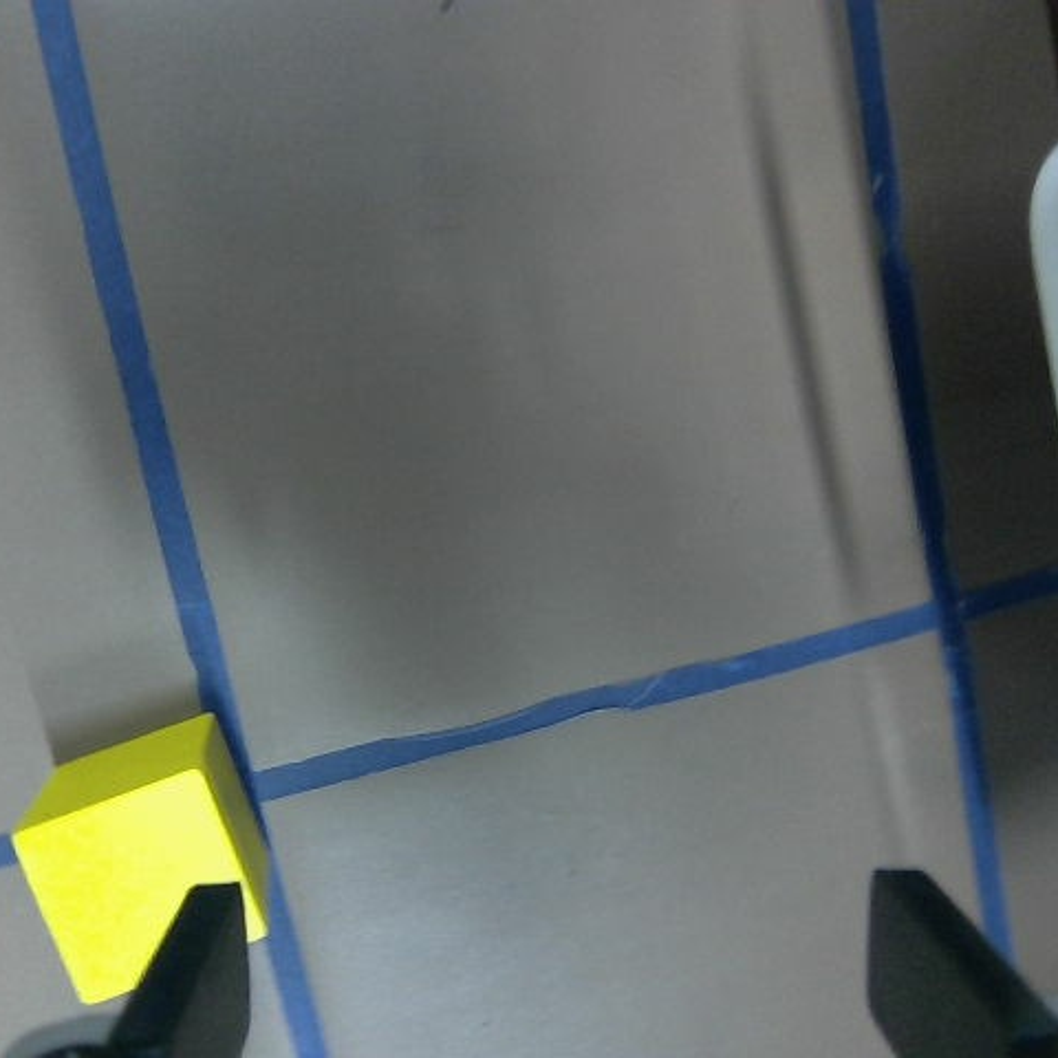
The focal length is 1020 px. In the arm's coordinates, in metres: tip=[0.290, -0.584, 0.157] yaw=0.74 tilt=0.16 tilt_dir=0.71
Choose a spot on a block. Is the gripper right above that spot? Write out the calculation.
Block: at (139, 821)
Going straight down, the gripper lands at: (430, 660)
Error right in the image: about -0.082 m
Error up in the image: about -0.028 m
Image right, in the arm's axes = (cos(yaw), sin(yaw)) = (cos(0.74), sin(0.74)) = (0.738, 0.674)
Image up, in the arm's axes = (-sin(yaw), cos(yaw)) = (-0.674, 0.738)
Move = error right * image right + error up * image up = -0.082 * (0.738, 0.674) + (-0.028) * (-0.674, 0.738) = (-0.042, -0.076) m
Goal = tip + move = (0.290, -0.584) + (-0.042, -0.076) = (0.248, -0.660) m
Distance to move = sqrt((-0.042)^2 + (-0.076)^2) = 0.087 m
Lined up (within 0.02 m)? 0.087 >= 0.02, so no
